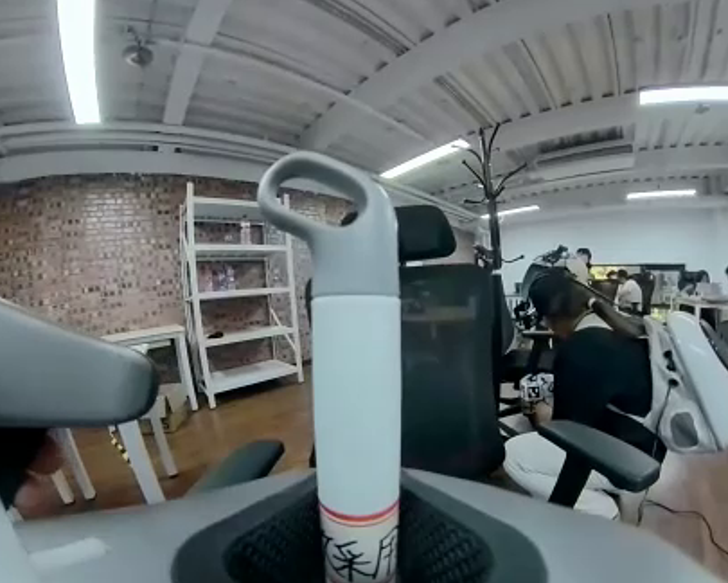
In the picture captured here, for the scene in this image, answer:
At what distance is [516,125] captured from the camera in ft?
9.779

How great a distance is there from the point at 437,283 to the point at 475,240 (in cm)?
542.3

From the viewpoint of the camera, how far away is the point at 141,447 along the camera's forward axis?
0.561 m

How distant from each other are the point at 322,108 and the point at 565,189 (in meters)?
4.531

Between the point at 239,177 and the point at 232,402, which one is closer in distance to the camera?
the point at 232,402

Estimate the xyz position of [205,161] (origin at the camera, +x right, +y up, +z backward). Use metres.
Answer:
(-1.737, 1.496, -2.712)

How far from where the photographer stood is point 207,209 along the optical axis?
2375 millimetres

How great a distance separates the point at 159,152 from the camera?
238.4 centimetres

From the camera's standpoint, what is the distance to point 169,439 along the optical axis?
1.493 meters

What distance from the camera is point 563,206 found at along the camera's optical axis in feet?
14.642

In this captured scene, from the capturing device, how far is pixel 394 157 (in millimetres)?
4016

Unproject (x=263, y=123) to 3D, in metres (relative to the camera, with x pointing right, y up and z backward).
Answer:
(-1.147, 1.974, -2.878)

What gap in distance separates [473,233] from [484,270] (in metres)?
5.365

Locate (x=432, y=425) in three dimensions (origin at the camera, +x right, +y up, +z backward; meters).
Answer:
(0.164, -0.316, -0.582)

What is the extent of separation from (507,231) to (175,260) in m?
5.683

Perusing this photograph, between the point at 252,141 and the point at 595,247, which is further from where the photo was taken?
the point at 595,247

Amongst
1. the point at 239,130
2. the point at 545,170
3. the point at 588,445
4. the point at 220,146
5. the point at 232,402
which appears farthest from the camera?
the point at 545,170

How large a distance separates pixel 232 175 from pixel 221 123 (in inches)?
24.22

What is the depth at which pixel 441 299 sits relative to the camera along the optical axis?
698 mm

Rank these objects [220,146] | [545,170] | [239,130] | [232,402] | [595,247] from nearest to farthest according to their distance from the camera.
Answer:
[232,402], [220,146], [239,130], [545,170], [595,247]

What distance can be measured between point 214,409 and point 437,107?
12.788 feet

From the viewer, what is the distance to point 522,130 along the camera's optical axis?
9.675 feet

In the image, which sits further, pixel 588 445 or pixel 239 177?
pixel 239 177
